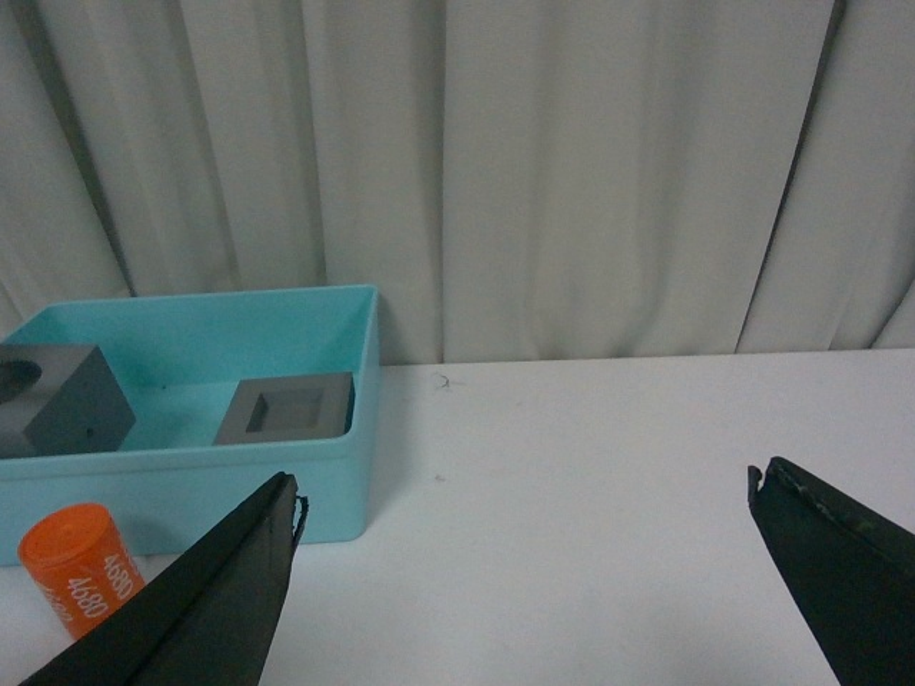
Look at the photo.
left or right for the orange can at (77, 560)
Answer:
left
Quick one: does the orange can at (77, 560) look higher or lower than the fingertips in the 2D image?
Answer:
In the 2D image, the orange can at (77, 560) appears lower than the fingertips.
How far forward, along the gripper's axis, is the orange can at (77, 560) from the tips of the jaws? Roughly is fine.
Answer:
Around 13 cm forward.
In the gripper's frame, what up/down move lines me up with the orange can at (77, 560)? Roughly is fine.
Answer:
The gripper should go 19 cm down.
